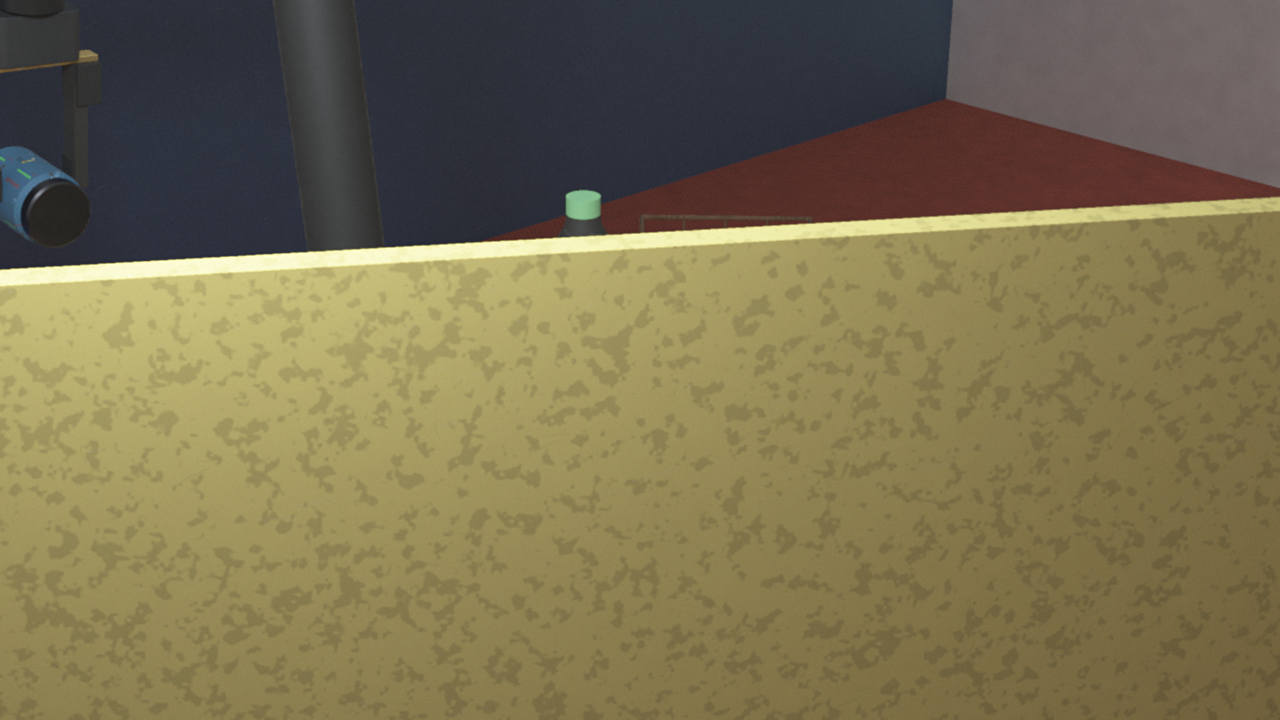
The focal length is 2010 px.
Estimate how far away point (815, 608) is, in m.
1.08
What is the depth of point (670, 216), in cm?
236.8
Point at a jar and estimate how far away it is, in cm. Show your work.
Position in the image: (41, 199)
Endpoints: (15, 230), (56, 168)
Size in pixels = sqrt((56 - 15)^2 + (230 - 168)^2) = 74 px
Physical size ≈ 6.8 cm
Distance = focal length * physical size / size in pixels = 2010 * 6.8 / 74 = 184.7 cm
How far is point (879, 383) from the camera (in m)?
1.04
